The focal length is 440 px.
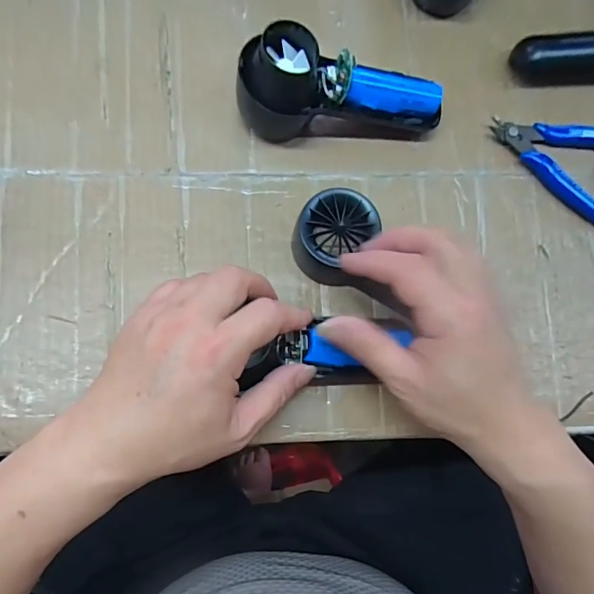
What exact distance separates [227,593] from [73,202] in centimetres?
29.5

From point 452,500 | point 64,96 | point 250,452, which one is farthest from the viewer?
point 250,452

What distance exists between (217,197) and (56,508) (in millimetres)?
229

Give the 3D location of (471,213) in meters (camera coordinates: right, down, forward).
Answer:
(0.135, -0.060, 0.352)

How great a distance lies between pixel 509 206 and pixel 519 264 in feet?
0.153

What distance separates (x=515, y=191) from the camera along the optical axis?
0.361 m

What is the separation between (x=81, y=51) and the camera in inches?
14.02

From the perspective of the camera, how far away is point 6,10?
0.360m

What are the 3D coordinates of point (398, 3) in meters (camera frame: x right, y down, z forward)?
(0.082, -0.231, 0.398)

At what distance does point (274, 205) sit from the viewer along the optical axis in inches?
13.35

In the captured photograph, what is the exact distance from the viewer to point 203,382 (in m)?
0.217

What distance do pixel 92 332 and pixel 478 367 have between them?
0.248 m

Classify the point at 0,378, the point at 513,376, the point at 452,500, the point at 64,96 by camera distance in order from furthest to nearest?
1. the point at 452,500
2. the point at 64,96
3. the point at 0,378
4. the point at 513,376

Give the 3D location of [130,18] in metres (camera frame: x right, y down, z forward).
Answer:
(-0.126, -0.205, 0.368)

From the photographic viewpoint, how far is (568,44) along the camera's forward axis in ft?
1.237

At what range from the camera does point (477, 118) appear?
375mm

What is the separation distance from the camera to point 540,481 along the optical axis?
0.226 metres

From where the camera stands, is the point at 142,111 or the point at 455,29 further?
the point at 455,29

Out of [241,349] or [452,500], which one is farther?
[452,500]

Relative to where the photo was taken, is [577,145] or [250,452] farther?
[250,452]

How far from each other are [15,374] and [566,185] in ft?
1.382

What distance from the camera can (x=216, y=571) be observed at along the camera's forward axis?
0.307 meters

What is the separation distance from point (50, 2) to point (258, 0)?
0.511 ft
